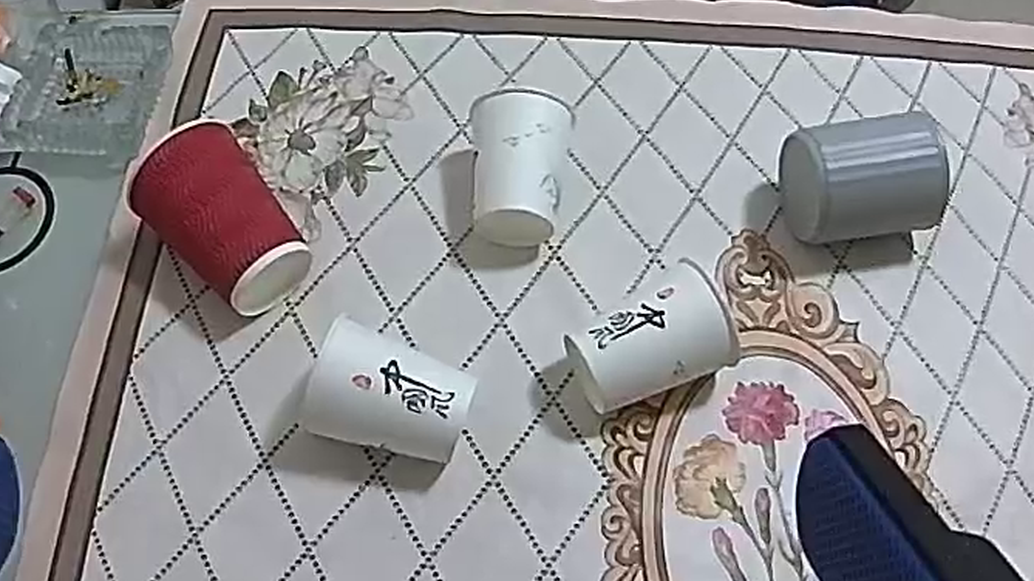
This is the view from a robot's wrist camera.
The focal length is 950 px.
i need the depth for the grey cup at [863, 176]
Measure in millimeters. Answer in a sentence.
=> The distance from the camera to the grey cup at [863, 176] is 553 millimeters.
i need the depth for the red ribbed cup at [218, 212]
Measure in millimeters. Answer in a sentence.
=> The distance from the camera to the red ribbed cup at [218, 212] is 569 millimeters.
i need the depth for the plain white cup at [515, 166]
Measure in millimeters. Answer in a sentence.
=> The distance from the camera to the plain white cup at [515, 166] is 592 millimeters.
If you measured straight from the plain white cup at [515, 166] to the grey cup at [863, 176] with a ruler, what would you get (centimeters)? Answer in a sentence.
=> The estimated distance from the grey cup at [863, 176] to the plain white cup at [515, 166] is 22.4 centimeters.
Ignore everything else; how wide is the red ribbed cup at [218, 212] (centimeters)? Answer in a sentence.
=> The red ribbed cup at [218, 212] is roughly 7.4 centimeters across.
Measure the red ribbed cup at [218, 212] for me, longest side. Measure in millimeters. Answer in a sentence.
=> A ruler laid along the red ribbed cup at [218, 212] would read about 125 millimeters.
